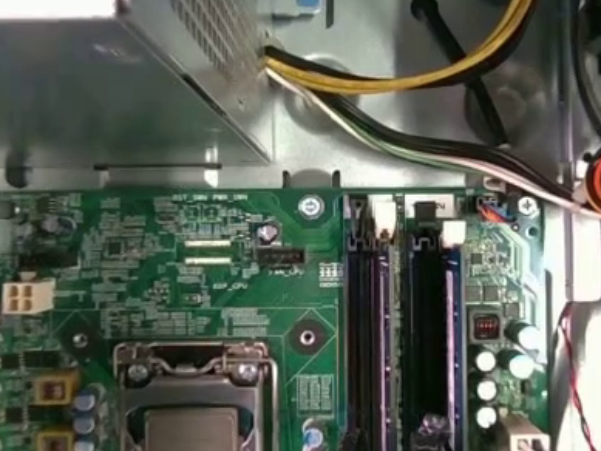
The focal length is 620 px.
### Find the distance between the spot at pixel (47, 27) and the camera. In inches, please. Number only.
2.7

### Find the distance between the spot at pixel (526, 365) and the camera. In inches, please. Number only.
7.7

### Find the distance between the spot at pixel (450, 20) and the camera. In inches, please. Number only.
8.4

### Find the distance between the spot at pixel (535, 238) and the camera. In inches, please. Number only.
8.0

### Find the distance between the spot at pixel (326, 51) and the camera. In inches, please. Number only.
8.6

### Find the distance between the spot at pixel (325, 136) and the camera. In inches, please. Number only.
8.5

